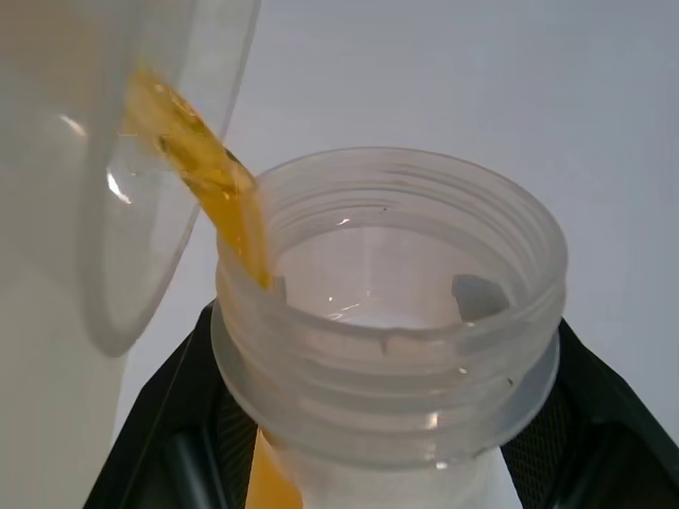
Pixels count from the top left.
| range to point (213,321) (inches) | 3 |
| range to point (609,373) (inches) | 3 |
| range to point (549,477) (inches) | 3 |
